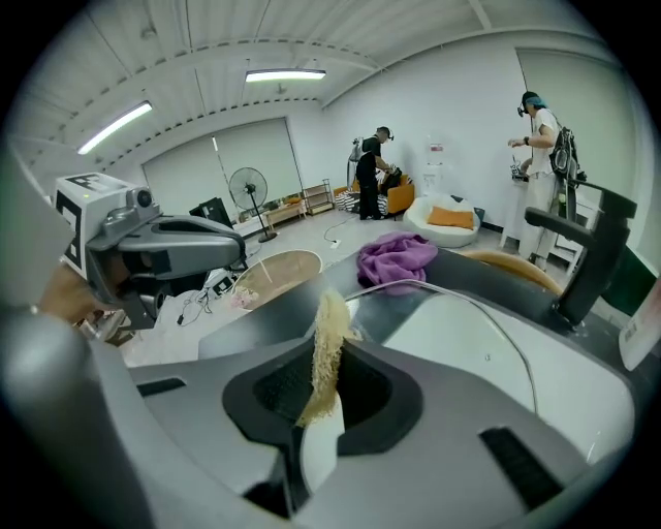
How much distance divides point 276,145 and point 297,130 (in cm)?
64.1

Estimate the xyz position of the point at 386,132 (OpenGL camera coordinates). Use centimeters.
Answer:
(87.7, 202.5, -194.2)

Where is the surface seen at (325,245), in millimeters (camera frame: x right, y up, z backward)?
(-73, 244, -2271)

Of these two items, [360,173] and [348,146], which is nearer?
[360,173]

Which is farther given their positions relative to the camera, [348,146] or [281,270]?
[348,146]

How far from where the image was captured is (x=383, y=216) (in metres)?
2.652

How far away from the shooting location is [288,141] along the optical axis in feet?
10.668

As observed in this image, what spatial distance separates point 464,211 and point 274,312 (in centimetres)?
239.1

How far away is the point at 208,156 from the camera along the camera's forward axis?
2552mm

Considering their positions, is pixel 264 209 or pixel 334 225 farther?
pixel 264 209

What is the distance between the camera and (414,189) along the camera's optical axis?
2.457 meters

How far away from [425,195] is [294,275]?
2176mm

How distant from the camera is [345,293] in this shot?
0.786 ft

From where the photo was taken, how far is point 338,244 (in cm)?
220.4

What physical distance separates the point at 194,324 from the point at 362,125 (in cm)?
432.7

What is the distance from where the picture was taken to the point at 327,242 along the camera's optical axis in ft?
7.708

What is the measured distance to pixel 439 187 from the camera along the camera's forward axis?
1835mm
